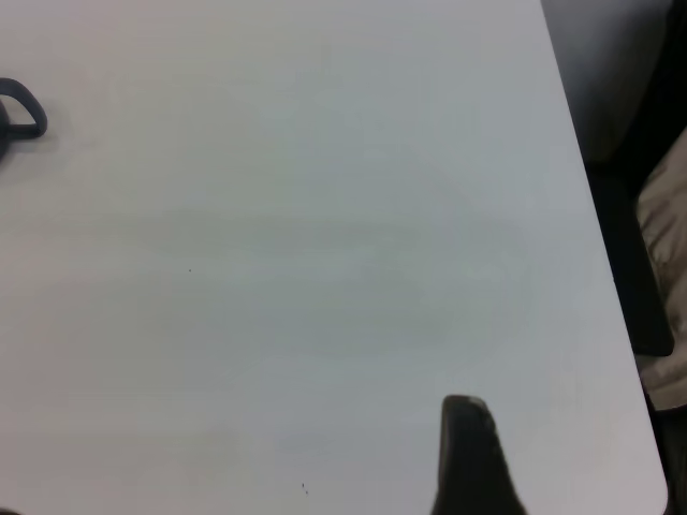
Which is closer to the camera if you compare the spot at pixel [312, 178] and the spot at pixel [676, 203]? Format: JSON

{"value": "spot at pixel [312, 178]"}

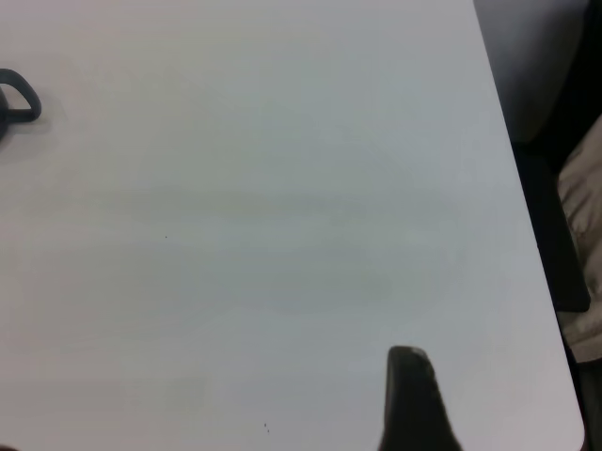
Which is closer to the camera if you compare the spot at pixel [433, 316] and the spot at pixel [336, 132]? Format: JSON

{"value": "spot at pixel [433, 316]"}

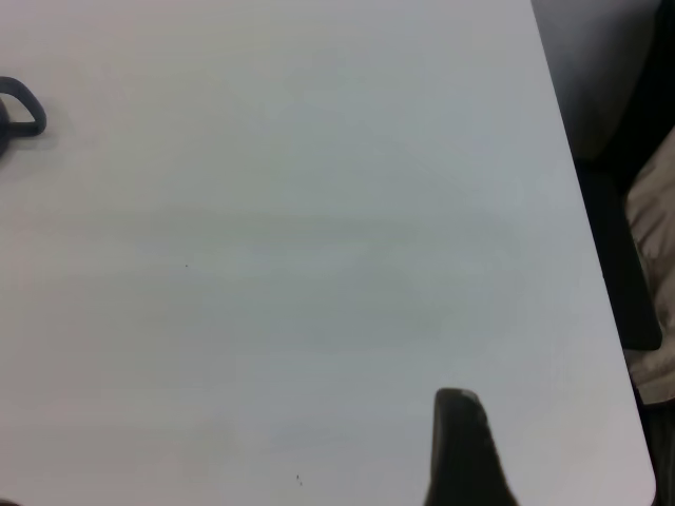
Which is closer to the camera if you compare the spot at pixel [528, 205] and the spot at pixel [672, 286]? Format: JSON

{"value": "spot at pixel [528, 205]"}

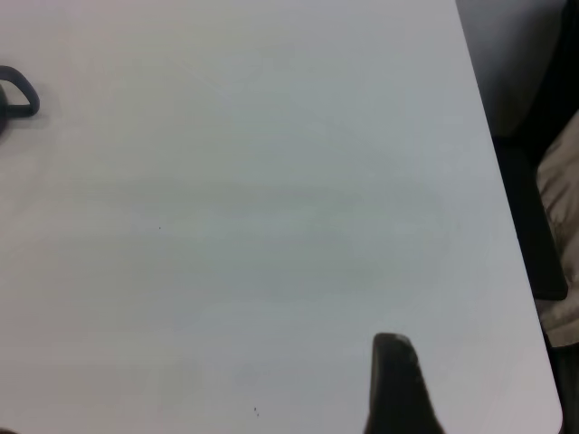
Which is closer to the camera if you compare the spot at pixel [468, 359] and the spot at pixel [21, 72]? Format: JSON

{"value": "spot at pixel [468, 359]"}

